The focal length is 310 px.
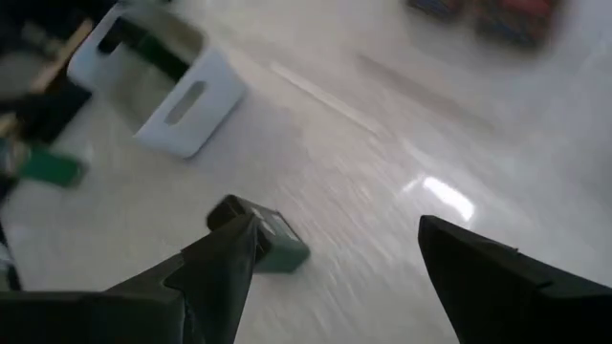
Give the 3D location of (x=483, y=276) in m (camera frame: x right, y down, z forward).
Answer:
(0.042, 0.025, 0.075)

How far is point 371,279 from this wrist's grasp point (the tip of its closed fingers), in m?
0.175

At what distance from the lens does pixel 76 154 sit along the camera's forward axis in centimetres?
48.5

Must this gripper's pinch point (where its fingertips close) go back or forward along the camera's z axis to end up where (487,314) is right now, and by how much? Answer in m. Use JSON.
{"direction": "back", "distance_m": 0.035}

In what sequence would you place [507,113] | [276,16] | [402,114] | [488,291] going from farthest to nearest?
[276,16] > [402,114] > [507,113] > [488,291]

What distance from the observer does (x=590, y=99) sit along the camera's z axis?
0.788 ft

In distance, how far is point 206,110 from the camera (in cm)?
34.3

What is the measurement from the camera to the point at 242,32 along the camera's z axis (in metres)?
0.417

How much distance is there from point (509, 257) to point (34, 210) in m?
0.634

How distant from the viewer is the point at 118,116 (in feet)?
1.547

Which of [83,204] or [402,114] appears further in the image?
[83,204]

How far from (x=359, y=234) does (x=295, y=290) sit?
7.9 cm

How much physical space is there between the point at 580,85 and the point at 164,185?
43.4cm

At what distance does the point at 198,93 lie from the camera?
0.338m

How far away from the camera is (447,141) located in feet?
0.894

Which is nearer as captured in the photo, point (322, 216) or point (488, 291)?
point (488, 291)

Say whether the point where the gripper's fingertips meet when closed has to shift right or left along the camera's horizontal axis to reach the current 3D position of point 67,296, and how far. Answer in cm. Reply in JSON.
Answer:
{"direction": "left", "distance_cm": 3.9}

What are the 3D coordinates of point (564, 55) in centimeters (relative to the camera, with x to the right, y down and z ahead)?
(21.3, -9.9, 25.6)

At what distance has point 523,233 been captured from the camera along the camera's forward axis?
232 millimetres

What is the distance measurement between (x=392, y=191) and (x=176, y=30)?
12.16 inches

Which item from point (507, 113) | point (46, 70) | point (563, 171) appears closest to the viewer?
point (563, 171)

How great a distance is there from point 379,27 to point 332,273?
26.2 centimetres

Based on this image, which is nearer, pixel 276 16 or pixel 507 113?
pixel 507 113

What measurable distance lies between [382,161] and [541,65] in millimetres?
156

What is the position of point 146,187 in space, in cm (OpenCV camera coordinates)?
(-21.3, 1.8, 40.1)

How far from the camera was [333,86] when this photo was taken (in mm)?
335

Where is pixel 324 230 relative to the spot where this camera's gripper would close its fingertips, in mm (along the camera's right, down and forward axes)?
(3, 35, 183)
